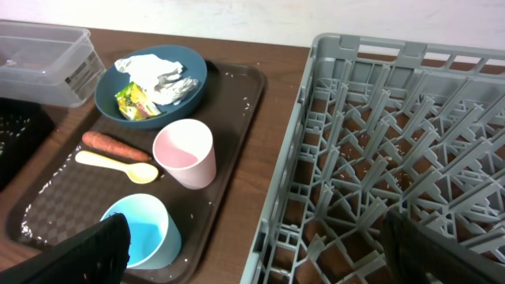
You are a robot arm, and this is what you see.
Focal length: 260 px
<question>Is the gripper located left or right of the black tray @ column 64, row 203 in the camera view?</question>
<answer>right</answer>
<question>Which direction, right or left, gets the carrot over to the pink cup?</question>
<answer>right</answer>
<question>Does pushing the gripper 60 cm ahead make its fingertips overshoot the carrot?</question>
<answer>yes</answer>
